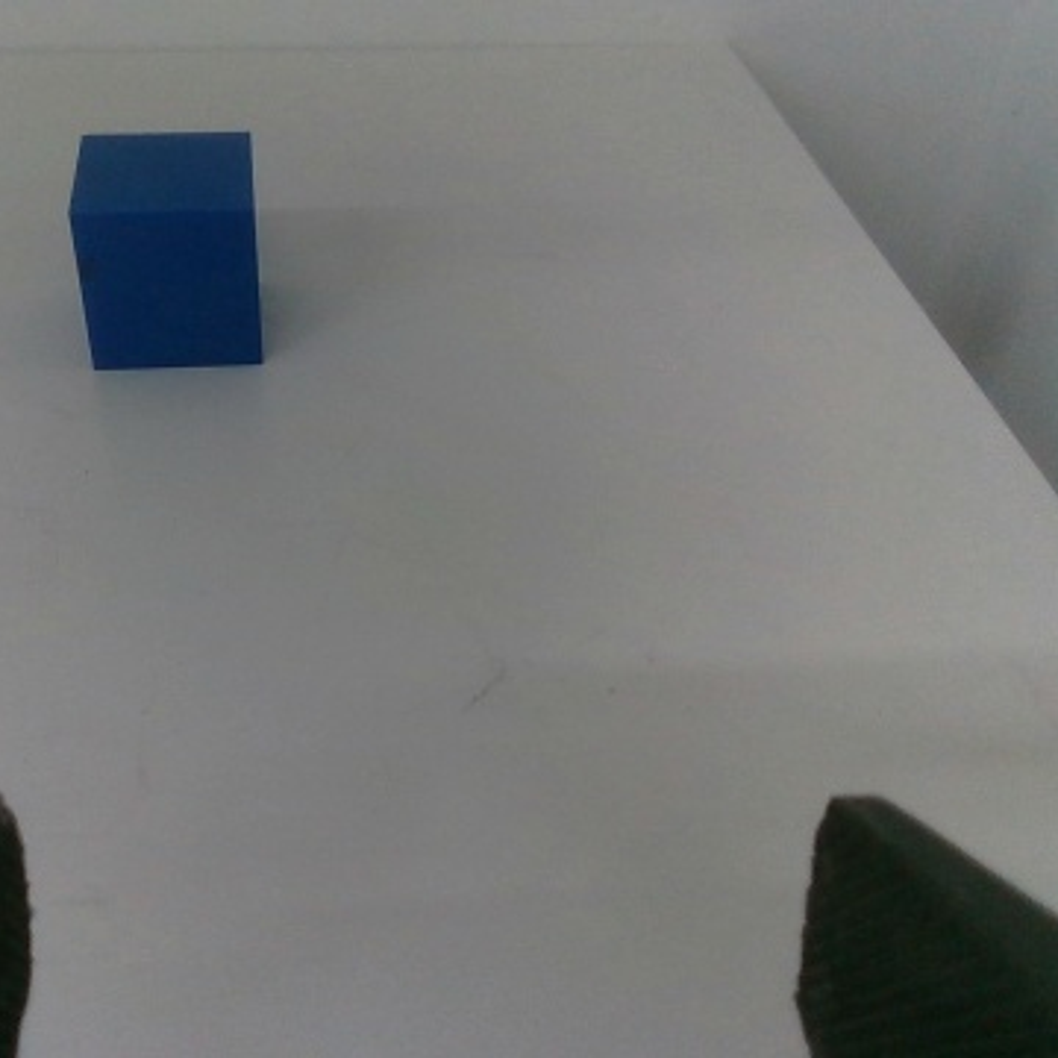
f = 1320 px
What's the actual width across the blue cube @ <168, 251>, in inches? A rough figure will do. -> 2 in
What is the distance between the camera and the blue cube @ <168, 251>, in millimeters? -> 371 mm
